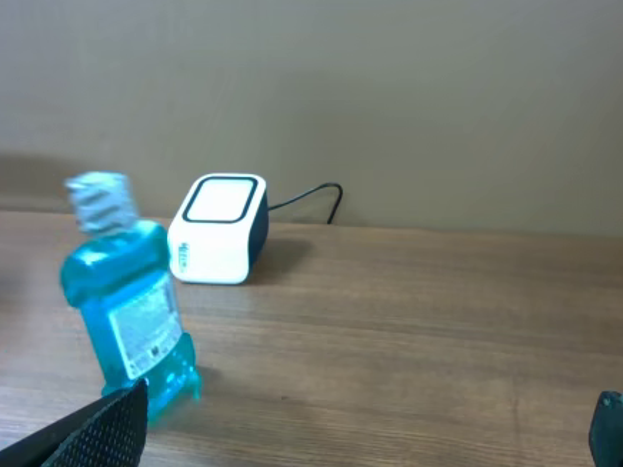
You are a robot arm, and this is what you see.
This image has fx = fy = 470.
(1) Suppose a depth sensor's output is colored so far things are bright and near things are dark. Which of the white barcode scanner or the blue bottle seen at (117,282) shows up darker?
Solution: The blue bottle.
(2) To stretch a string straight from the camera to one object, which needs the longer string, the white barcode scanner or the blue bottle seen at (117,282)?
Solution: The white barcode scanner.
